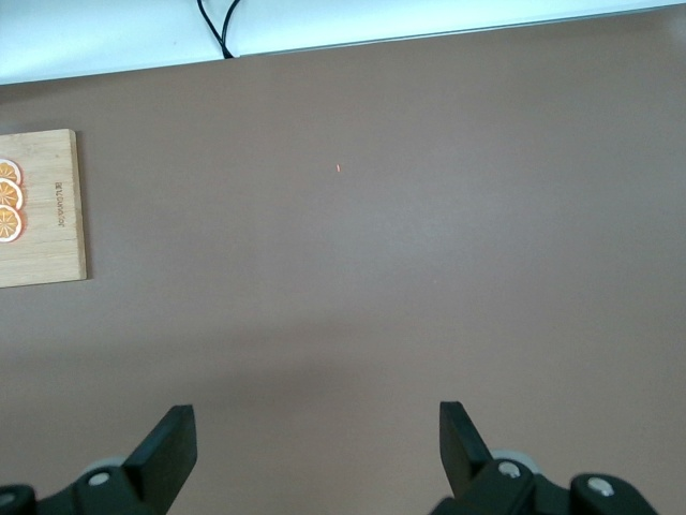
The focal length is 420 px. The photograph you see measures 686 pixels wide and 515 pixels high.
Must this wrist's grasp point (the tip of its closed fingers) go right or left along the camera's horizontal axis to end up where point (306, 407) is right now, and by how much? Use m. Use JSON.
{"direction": "left", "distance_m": 0.051}

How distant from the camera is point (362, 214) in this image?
0.646 m

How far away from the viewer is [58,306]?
656mm

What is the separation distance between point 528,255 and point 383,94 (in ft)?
1.108

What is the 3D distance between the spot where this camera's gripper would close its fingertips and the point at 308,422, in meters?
0.518

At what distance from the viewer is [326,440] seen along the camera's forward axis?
0.641 metres

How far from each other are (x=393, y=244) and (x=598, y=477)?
552 mm

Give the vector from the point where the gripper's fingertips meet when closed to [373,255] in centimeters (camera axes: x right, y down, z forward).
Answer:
(5.4, -6.5, 48.1)

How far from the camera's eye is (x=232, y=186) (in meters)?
0.653

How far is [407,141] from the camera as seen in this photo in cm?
64.7

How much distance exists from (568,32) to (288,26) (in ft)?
1.442

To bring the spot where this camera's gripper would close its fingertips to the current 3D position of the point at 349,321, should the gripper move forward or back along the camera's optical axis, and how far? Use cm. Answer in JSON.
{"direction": "forward", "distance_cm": 48.0}

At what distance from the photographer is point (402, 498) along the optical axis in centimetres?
63.5

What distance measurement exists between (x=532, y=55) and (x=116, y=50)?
0.662 metres

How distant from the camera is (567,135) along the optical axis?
2.099 feet

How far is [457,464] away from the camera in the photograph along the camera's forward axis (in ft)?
0.413

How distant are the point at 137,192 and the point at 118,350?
9.92 inches

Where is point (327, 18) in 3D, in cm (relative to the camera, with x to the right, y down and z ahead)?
(-2.9, -38.0, 65.1)

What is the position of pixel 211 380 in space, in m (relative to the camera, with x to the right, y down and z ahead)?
(-0.210, 0.190, 0.648)

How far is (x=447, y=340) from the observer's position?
2.095 ft

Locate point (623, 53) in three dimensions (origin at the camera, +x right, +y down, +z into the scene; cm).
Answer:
(43.2, -32.1, 64.0)

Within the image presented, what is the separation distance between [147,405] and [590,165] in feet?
2.581
